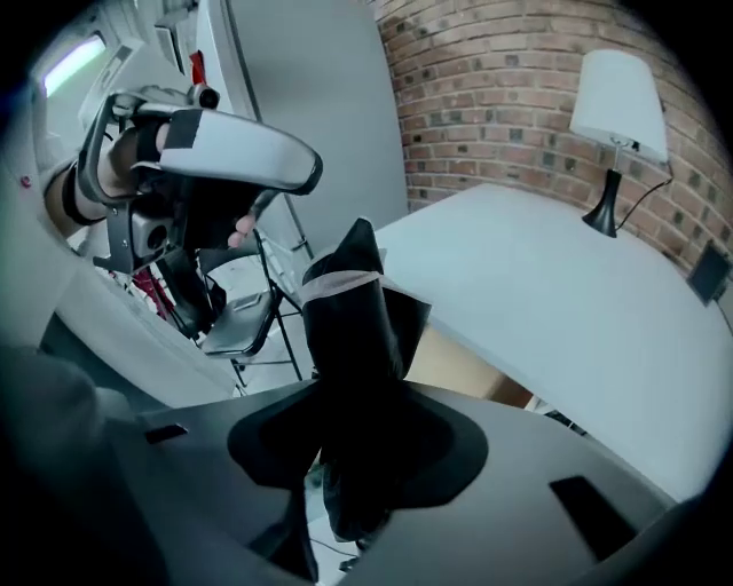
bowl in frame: no
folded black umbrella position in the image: column 357, row 342
